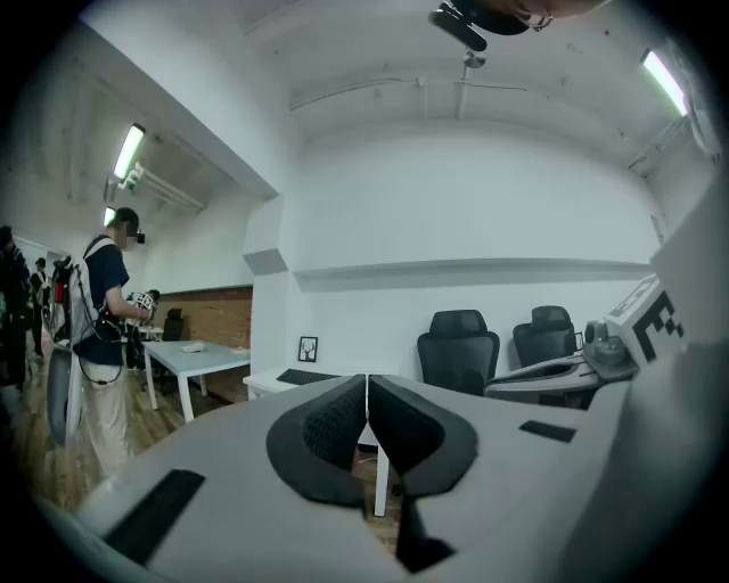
What distance is the spot at (x=252, y=329) from the camera at? Tell me briefly. Answer: That's 128.5 cm.
Depth of the spot at (x=404, y=335) from the viewer? Tell me briefly. Answer: Maybe 118.8 cm.
Guess how far the spot at (x=481, y=170) is from the lens. Tell me briefly. Answer: The depth is 108.6 cm.
I want to know how far the spot at (x=515, y=309) is from the camera. Tell me briefly. Answer: That's 102.4 cm.
Tell me the distance from the viewpoint to the spot at (x=277, y=343). Tell me briefly. Answer: 120.1 cm.
